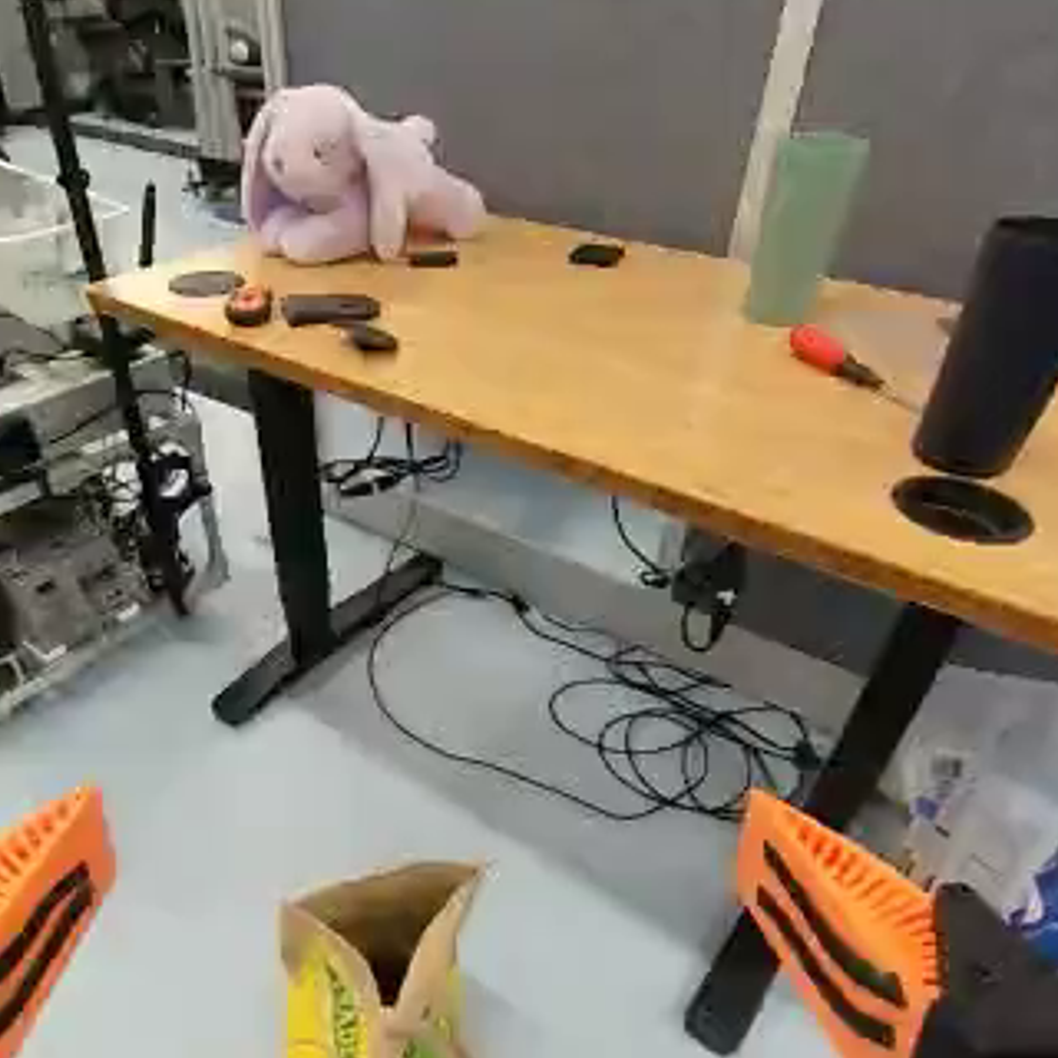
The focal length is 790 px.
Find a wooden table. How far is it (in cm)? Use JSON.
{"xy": [662, 381], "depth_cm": 73.0}
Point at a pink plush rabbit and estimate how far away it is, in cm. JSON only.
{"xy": [345, 180], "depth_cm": 94.9}
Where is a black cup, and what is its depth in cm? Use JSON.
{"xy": [1026, 342], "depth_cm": 53.4}
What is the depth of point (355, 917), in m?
0.79
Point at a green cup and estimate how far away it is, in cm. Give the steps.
Location: (805, 229)
Edge pixels: (761, 217), (841, 237)
Apparent span = √((841 - 761)² + (237 - 217)²) = 82 px
True span ≈ 8.2 cm
Depth = focal length · true span / apparent span = 790 · 8.2 / 82 = 79.0 cm
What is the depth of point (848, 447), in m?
0.63
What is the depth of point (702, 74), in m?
0.95
